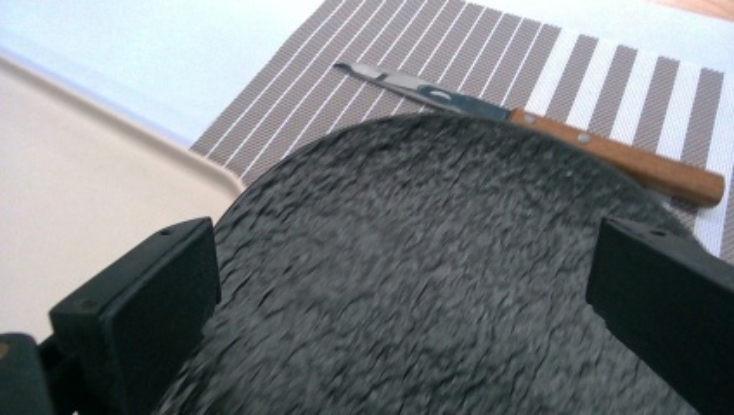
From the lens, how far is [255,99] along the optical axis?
8.72 inches

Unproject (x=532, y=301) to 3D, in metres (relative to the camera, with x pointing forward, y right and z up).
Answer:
(0.149, 0.066, -0.038)

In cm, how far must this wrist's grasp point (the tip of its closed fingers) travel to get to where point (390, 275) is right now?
4.9

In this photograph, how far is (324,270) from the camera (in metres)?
0.157

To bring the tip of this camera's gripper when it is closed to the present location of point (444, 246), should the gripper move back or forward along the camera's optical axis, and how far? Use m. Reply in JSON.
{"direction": "forward", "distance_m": 0.048}

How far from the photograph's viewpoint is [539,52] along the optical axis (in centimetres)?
22.7

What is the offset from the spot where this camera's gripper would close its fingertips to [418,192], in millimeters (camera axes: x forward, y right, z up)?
(57, 14, 13)

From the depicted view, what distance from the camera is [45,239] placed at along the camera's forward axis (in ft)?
0.606

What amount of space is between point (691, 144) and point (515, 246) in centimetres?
11.9

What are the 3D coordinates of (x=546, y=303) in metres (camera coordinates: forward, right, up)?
(0.148, 0.071, -0.038)

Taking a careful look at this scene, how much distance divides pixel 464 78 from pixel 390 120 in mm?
72

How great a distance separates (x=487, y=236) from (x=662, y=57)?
0.168m

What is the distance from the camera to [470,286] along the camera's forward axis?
0.154 meters

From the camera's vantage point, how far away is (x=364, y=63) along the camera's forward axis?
23.1cm

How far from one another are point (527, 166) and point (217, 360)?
150 mm

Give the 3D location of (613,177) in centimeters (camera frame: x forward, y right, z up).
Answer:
(15.8, 10.5, 1.3)

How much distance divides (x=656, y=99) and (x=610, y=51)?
1.64 inches

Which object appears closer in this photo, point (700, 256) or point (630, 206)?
point (700, 256)

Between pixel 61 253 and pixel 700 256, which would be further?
pixel 61 253

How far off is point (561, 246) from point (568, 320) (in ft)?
0.098

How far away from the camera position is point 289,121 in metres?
0.212

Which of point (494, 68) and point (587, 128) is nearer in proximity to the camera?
point (587, 128)

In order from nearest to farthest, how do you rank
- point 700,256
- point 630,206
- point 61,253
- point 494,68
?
1. point 700,256
2. point 630,206
3. point 61,253
4. point 494,68

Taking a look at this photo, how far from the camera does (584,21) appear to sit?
9.37 inches

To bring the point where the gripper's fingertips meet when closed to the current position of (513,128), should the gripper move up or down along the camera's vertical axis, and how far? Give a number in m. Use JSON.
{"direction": "up", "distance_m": 0.042}

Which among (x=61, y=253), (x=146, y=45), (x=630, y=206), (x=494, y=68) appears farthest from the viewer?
(x=146, y=45)

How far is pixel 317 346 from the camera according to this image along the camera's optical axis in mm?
144
